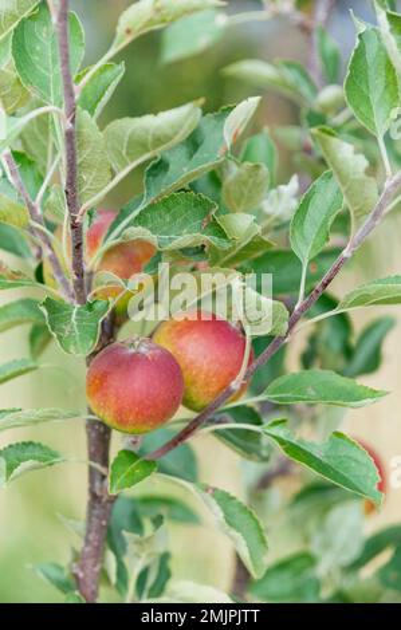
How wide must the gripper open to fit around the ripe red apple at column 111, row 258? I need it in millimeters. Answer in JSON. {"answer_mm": 67}
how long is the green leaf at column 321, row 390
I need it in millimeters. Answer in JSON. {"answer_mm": 84}
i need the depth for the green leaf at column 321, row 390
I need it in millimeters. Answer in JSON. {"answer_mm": 1090}
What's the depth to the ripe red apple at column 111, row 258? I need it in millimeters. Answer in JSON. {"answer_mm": 1123}
